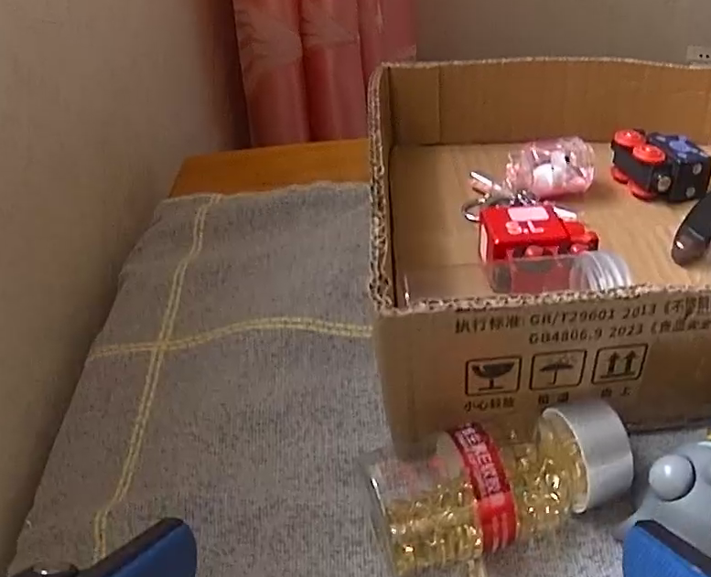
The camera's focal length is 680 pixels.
(1) I want to know how far the capsule bottle at (496, 488) is from the camera.
A. 8 in B. 14 in C. 5 in D. 3 in
Solution: A. 8 in
(2) Measure how far the open cardboard box at (647, 337) and the capsule bottle at (496, 488) are from each other. (in inches) Round it.
Solution: 3 in
(3) Looking at this photo, is the red block at (528, 241) farther from the camera than the black-and-blue car at (661, 164)?
A. No B. Yes
Solution: A. No
(4) How far does the camera sit from the open cardboard box at (647, 337)?
A. 14 in B. 9 in
Solution: B. 9 in
(5) What's the depth to pixel (84, 21)?
A. 31 in B. 64 in C. 15 in D. 133 in
Solution: C. 15 in
(6) Report the point-to-point distance between pixel (220, 354) and the black-and-blue car at (661, 164).
A. 10 in B. 22 in
Solution: A. 10 in
(7) For pixel (208, 557) and pixel (220, 354), whose distance to the camera is larger?
A. pixel (208, 557) B. pixel (220, 354)
Solution: B. pixel (220, 354)
(8) Where along the depth axis is pixel (270, 553), counting from the camera?
A. 9 in B. 5 in C. 1 in D. 3 in
Solution: A. 9 in
